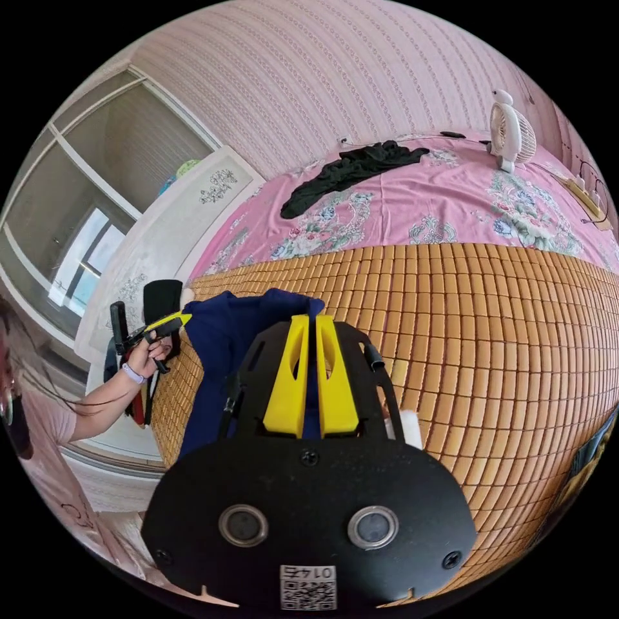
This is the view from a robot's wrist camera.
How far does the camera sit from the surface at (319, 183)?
The camera is 66.9 centimeters from the surface at (319, 183).
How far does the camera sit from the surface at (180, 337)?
The camera is 72.1 centimeters from the surface at (180, 337).
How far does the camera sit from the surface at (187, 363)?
The camera is 60.7 centimeters from the surface at (187, 363).
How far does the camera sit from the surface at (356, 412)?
The camera is 6.1 centimeters from the surface at (356, 412).
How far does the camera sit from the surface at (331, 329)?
The camera is 10.2 centimeters from the surface at (331, 329).
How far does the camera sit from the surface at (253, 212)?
The camera is 105.5 centimeters from the surface at (253, 212).
